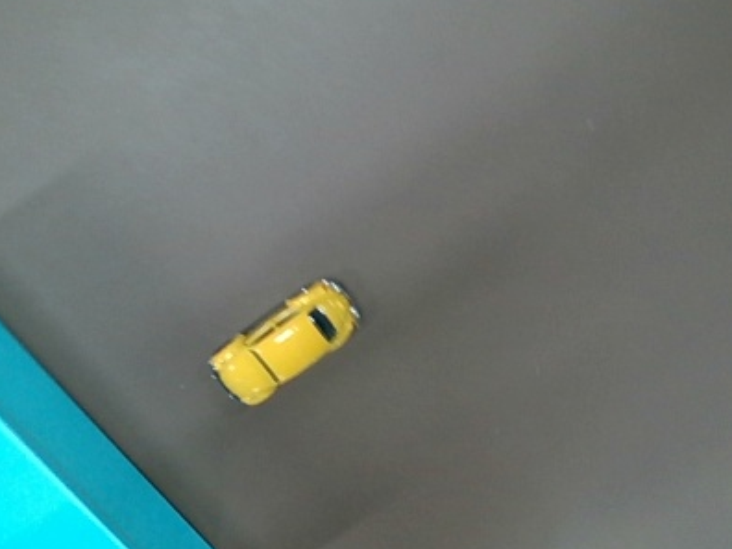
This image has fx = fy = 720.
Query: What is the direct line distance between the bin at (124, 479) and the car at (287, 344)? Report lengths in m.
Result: 0.156 m
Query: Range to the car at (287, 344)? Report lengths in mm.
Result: 484 mm
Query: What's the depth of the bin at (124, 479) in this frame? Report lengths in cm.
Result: 50.2 cm
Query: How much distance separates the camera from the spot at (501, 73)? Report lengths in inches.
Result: 19.6 in
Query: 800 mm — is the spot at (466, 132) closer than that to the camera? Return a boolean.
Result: true
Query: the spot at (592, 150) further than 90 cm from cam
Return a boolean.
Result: false
